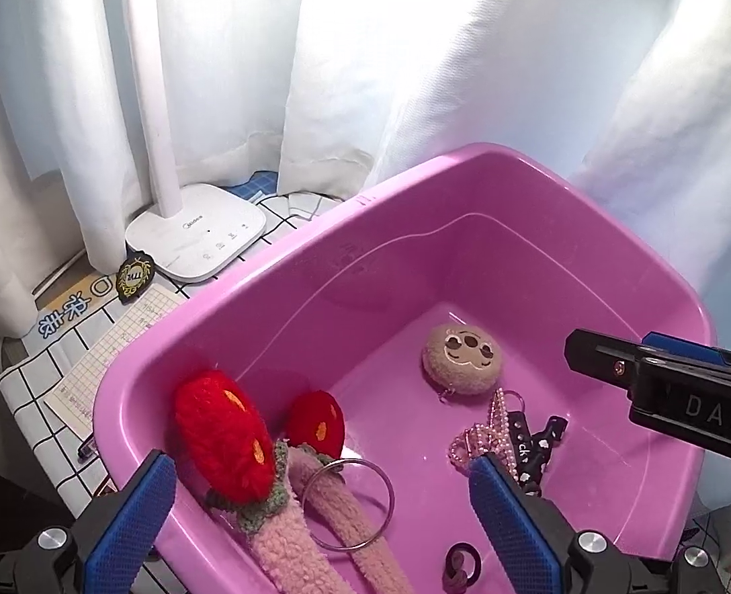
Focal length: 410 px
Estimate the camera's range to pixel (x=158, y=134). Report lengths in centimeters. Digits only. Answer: 36.3
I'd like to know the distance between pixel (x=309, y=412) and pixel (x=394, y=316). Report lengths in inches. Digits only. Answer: 4.7
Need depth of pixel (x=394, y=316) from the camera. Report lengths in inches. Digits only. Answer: 14.4
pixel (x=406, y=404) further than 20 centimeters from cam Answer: Yep.
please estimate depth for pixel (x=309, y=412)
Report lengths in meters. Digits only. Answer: 0.294
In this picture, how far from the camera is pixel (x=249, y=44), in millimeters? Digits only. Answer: 386
